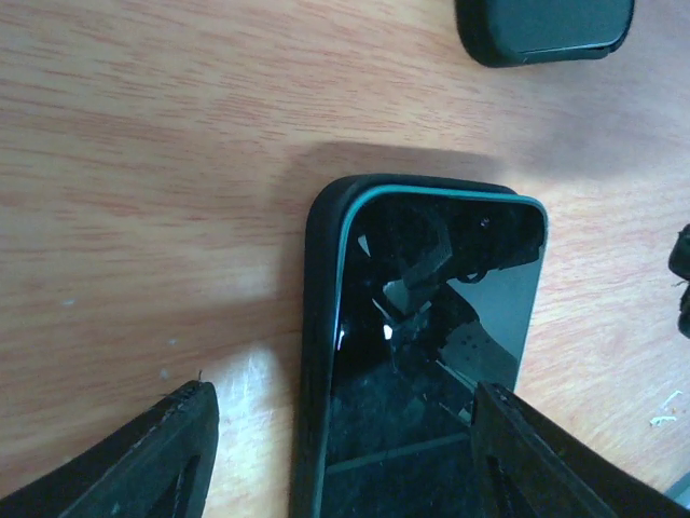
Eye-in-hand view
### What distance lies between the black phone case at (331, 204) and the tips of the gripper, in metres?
0.045

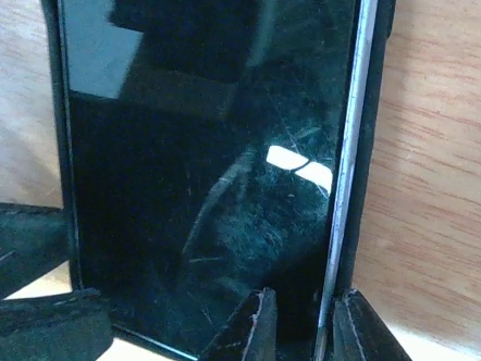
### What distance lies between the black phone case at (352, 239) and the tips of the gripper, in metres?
0.022

